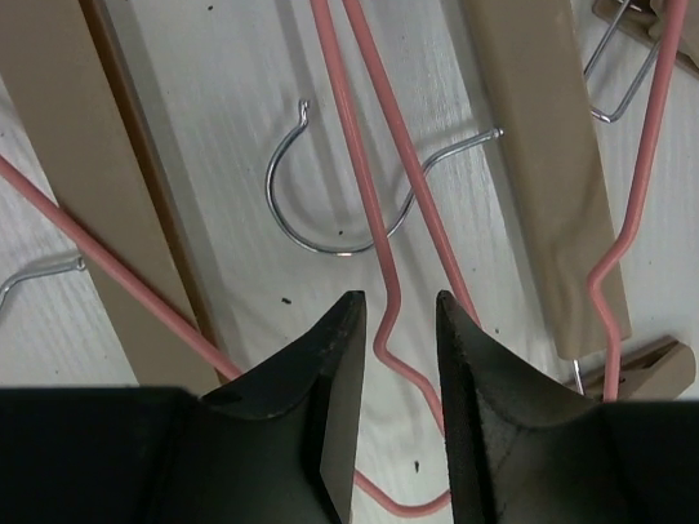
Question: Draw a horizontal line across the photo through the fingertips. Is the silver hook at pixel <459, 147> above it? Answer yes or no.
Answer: Yes.

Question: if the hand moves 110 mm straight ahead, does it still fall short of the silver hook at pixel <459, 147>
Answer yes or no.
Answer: no

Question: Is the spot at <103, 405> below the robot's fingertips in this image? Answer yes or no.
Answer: Yes.

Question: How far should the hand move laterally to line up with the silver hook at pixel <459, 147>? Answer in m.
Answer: The left-right offset of the silver hook at pixel <459, 147> with respect to the end effector is 0.020 m right.

